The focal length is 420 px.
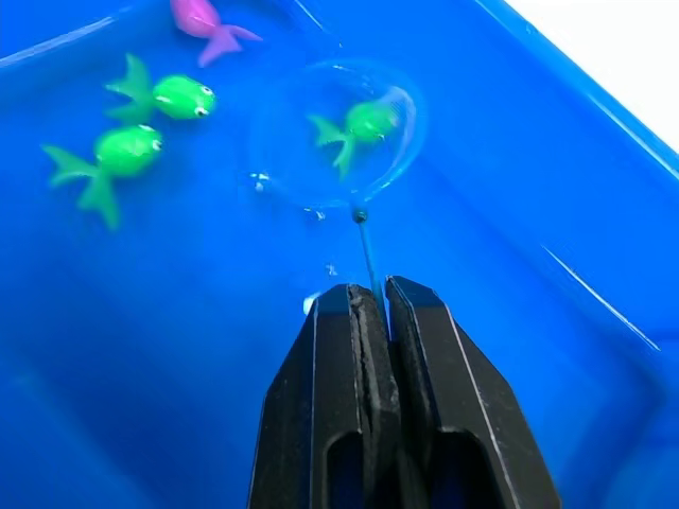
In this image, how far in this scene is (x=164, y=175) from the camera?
14.9 cm

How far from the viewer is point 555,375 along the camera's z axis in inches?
5.96

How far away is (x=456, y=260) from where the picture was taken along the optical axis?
160 mm

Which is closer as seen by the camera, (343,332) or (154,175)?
(343,332)

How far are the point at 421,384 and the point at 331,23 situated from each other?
16.1cm

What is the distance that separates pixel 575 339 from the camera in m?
0.158

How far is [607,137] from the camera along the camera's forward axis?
129 millimetres

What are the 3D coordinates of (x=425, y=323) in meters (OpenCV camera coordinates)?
(0.014, 0.012, 0.070)

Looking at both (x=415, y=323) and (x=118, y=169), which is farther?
(x=118, y=169)

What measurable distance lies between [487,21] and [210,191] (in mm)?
109

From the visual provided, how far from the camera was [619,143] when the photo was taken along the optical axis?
0.128 meters

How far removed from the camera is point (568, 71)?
128 millimetres

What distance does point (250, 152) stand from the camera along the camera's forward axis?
0.158m

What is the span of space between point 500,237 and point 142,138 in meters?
0.138

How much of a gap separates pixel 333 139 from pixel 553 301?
0.350ft

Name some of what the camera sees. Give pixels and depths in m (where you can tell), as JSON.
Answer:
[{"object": "net", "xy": [309, 171]}, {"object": "pink fish", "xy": [202, 17], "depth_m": 0.166}]

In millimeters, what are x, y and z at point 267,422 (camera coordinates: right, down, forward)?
(-10, 25, 60)
